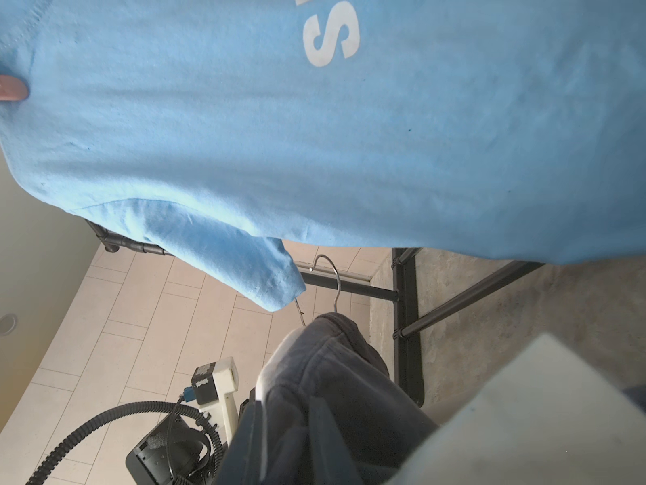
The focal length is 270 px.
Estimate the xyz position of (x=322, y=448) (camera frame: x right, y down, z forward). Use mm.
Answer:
(0, 44, 60)

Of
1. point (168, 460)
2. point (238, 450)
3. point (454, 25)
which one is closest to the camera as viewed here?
point (238, 450)

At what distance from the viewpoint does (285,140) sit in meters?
0.18

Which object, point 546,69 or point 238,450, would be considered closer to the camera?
point 238,450

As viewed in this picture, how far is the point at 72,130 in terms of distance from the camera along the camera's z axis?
6.85 inches

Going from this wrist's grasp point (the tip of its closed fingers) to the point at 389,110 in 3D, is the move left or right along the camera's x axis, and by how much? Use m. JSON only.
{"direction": "right", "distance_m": 0.052}

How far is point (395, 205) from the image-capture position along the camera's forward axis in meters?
0.18

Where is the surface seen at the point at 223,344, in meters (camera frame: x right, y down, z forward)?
(-0.306, 0.292, 0.783)

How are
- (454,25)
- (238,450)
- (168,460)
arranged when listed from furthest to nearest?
(168,460)
(454,25)
(238,450)

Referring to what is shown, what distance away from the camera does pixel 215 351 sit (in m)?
0.77

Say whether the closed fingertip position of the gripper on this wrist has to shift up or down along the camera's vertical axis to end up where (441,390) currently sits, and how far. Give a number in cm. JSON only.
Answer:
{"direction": "down", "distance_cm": 17.0}

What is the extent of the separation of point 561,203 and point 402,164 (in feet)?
0.30

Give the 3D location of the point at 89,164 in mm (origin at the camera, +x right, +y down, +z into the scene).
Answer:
(-165, -52, 173)

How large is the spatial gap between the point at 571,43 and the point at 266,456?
9.04 inches

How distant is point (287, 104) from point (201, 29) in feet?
0.23

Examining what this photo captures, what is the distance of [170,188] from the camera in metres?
0.17

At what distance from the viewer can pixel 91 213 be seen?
0.18m

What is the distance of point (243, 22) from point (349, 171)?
0.11 meters

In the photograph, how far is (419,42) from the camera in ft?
0.57

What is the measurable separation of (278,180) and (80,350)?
918 millimetres

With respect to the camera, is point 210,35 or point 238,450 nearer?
point 238,450

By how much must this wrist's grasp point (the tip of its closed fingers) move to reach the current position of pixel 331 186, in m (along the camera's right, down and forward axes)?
(0.017, -0.089, 0.090)

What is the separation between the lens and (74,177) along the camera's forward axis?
6.66 inches

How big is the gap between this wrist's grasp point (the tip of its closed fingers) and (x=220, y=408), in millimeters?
264

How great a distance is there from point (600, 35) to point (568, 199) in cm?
7.7

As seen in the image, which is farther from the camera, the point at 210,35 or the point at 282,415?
the point at 210,35

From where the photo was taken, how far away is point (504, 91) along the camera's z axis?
175mm
